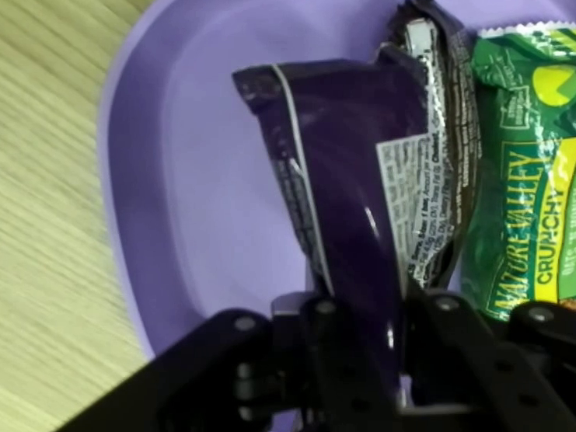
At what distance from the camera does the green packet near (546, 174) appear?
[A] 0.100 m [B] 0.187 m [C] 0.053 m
B
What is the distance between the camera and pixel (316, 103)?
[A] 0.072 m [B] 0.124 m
B
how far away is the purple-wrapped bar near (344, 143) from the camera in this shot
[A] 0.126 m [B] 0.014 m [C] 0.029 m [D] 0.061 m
A
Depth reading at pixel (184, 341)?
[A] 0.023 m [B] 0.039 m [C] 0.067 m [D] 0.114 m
D
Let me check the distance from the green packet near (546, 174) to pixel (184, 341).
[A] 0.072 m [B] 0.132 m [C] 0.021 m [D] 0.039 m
B
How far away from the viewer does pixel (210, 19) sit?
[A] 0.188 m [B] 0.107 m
A
